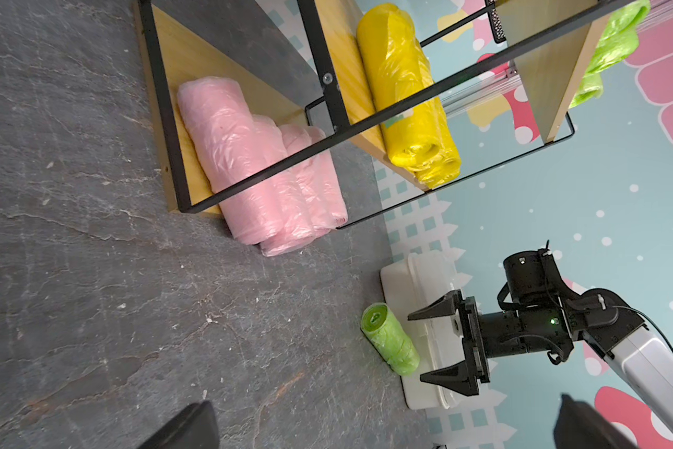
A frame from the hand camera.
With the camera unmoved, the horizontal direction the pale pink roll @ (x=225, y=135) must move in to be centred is right.
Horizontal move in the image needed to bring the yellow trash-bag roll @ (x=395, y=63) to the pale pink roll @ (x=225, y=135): left.
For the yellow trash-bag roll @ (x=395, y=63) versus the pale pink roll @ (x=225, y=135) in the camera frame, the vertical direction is up.
